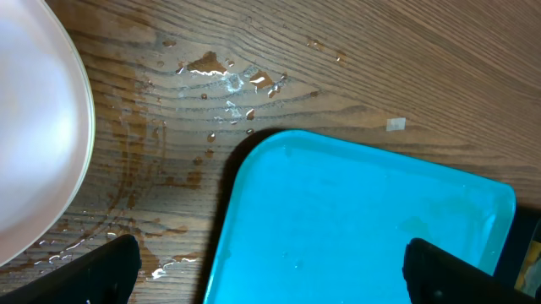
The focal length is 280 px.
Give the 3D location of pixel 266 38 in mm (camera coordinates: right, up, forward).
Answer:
(-4, 86, 205)

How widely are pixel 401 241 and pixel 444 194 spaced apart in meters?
0.080

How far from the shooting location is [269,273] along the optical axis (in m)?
0.245

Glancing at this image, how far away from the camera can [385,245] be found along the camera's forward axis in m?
0.302

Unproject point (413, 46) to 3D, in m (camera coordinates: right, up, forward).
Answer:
(0.138, 0.104, 0.265)

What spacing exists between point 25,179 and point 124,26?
106 millimetres

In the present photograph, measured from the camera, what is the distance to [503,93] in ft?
1.122

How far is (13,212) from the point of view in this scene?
0.157m

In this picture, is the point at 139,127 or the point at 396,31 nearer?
the point at 139,127

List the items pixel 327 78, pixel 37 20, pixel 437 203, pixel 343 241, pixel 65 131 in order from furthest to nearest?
pixel 437 203 → pixel 343 241 → pixel 327 78 → pixel 65 131 → pixel 37 20

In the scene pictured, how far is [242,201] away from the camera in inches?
8.68

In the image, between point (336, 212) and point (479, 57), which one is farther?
point (479, 57)

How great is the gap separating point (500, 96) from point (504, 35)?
0.239 feet

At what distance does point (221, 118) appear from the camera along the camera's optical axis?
0.666 ft

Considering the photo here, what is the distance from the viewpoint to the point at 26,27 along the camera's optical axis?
0.462ft

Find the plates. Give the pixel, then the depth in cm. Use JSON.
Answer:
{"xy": [34, 127], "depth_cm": 15.3}

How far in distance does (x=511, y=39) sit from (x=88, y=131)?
1.463 feet

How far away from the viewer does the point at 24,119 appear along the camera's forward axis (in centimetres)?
15.1
